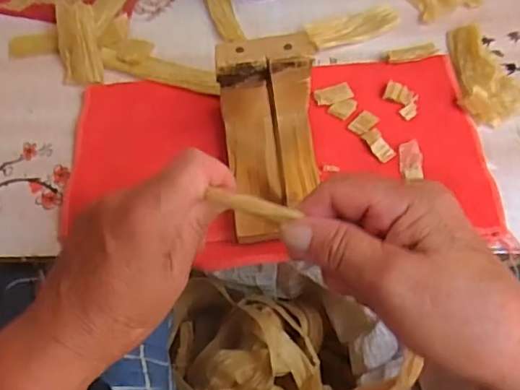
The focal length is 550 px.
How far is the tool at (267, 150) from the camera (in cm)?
35.4
